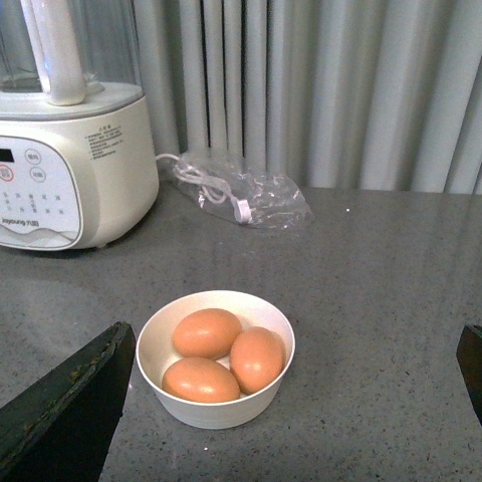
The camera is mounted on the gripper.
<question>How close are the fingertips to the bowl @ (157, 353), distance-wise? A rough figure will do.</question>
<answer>25 centimeters in a straight line.</answer>
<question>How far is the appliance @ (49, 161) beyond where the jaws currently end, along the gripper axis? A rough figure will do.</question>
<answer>Close to 32 centimeters.</answer>
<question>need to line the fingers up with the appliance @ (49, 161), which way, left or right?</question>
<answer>It's left for the appliance @ (49, 161).</answer>
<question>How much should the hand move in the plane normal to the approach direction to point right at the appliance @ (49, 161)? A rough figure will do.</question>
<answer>The gripper should go 22 centimeters left and 6 centimeters down.</answer>
